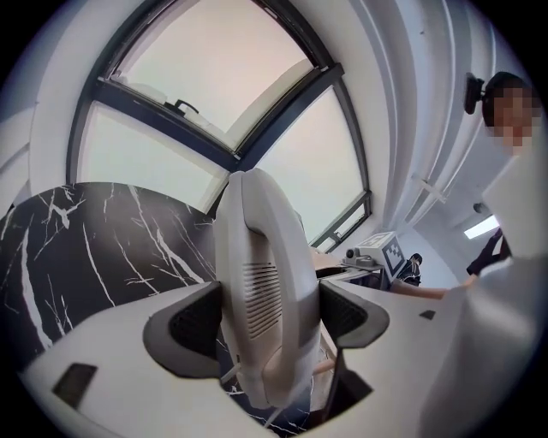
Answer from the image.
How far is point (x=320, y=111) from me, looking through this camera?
718 mm.

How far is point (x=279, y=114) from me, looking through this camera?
574 mm.

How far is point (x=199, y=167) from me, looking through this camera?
651 mm.

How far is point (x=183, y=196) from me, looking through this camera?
718 mm.

